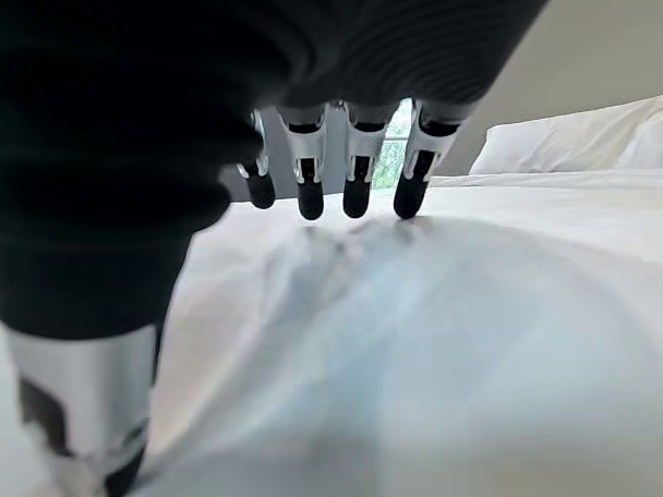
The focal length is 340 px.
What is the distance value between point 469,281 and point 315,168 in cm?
9.9

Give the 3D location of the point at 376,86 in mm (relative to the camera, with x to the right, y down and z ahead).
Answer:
(9, -32, 71)

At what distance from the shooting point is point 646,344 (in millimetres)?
74

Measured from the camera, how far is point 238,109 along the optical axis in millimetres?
48

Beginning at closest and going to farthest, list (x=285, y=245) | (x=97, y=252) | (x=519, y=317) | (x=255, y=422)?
(x=97, y=252), (x=255, y=422), (x=519, y=317), (x=285, y=245)

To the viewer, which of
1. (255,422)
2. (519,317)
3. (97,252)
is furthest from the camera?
(519,317)

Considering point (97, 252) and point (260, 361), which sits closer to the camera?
point (97, 252)

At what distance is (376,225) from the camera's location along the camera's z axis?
0.177 meters

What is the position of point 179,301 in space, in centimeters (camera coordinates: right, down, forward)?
(-4.7, 1.6, 10.3)

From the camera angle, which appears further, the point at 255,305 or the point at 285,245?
the point at 285,245

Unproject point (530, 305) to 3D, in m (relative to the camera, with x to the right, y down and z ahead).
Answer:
(0.049, 0.014, 0.088)

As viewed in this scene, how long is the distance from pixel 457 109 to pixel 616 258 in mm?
65

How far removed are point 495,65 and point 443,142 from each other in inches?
2.54

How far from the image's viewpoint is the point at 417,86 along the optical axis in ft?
0.236

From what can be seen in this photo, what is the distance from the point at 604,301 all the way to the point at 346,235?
0.098 m

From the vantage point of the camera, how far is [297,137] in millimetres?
150

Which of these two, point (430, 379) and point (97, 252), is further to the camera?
point (430, 379)

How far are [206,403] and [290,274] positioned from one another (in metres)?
0.055

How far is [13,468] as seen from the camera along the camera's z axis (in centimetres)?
5.9

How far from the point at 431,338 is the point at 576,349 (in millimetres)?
29

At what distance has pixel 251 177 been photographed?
0.621 ft

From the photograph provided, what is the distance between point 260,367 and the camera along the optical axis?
0.251 feet

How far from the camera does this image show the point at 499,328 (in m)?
0.081
